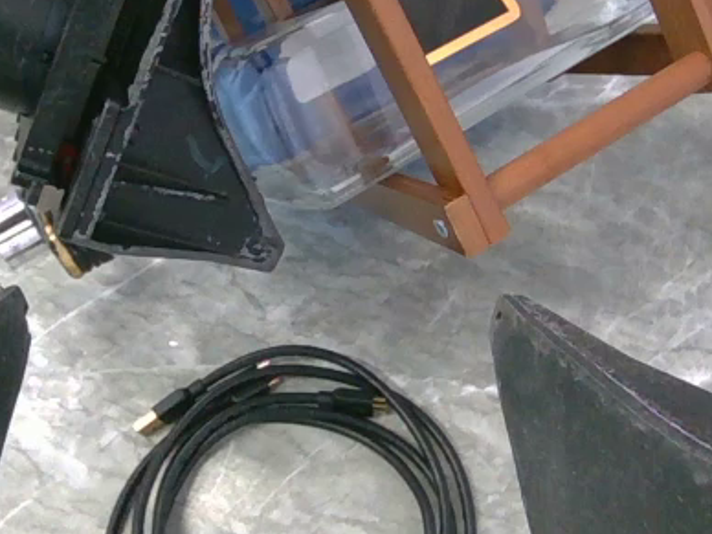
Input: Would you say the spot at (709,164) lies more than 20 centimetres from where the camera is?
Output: Yes.
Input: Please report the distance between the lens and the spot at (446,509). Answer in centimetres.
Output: ~36.5 centimetres.
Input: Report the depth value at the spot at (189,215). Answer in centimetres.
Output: ~27.3 centimetres.
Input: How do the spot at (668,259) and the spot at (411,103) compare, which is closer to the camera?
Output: The spot at (411,103).
